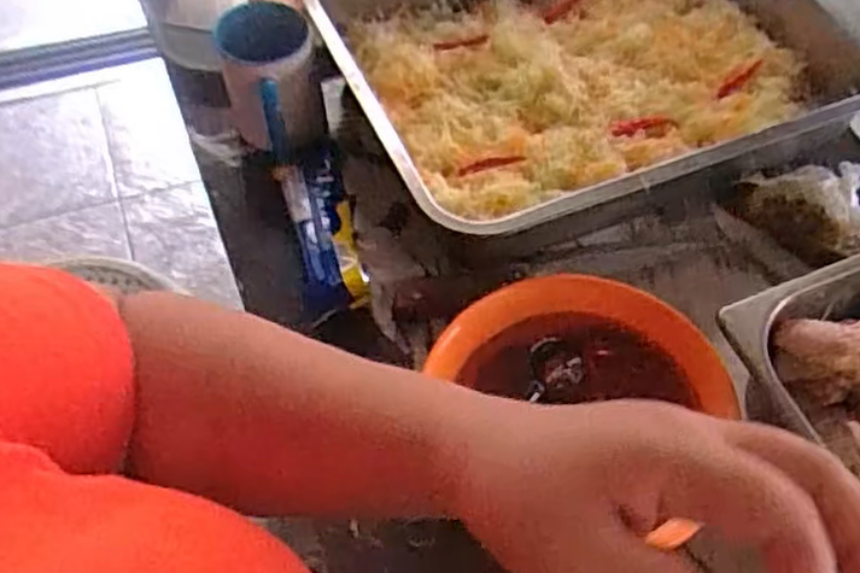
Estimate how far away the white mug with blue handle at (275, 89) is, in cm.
70.4
